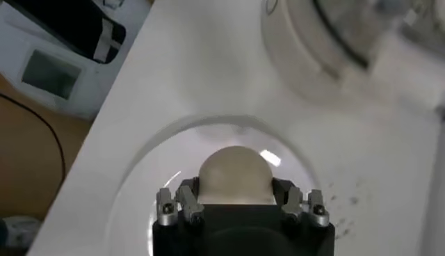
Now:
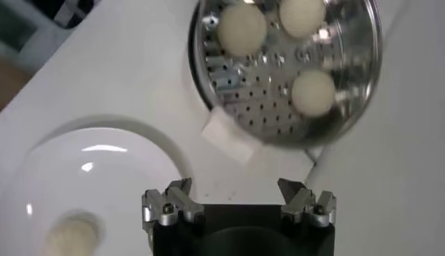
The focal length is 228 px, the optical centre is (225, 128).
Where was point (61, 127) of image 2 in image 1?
[155, 139]
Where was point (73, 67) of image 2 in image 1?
[149, 66]
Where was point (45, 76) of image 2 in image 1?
[124, 85]
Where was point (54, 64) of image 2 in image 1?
[129, 69]
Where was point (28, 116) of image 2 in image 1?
[118, 135]
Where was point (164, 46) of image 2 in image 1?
[238, 18]
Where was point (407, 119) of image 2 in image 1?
out of view
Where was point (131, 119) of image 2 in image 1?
[227, 109]
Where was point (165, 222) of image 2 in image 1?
on the gripper
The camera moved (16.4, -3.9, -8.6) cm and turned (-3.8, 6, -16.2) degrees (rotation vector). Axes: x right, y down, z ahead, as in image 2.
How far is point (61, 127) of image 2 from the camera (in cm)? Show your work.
Same point in image 1: (155, 139)
Lens distortion: small
With the camera's turn undone = (155, 139) rotated by (3.8, -6, 16.2) degrees = (130, 100)
Parallax in x = 130 − 61 = 69 px
Pixels from centre = 130 − 225 = -95 px
Depth = (focal length × move right − pixels from centre × move ahead) ÷ parallax = (228 × 16.4 − (-95) × (-8.6)) ÷ 69 = (3739.2 − 817) ÷ 69 = 2922.2 ÷ 69 = 42.4 cm
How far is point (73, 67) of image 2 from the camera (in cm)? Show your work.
Same point in image 1: (149, 66)
Lens distortion: small
With the camera's turn undone = (149, 66) rotated by (3.8, -6, 16.2) degrees = (144, 23)
Parallax in x = 144 − 73 = 71 px
Pixels from centre = 144 − 225 = -81 px
Depth = (focal length × move right − pixels from centre × move ahead) ÷ parallax = (228 × 16.4 − (-81) × (-8.6)) ÷ 71 = (3739.2 − 696.6) ÷ 71 = 3042.6 ÷ 71 = 42.9 cm
